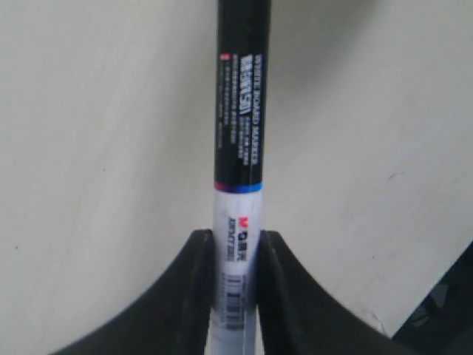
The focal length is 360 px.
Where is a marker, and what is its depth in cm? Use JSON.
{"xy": [244, 18], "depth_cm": 8.7}
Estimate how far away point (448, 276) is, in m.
0.212
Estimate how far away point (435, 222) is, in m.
0.194
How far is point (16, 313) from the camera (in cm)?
18.4
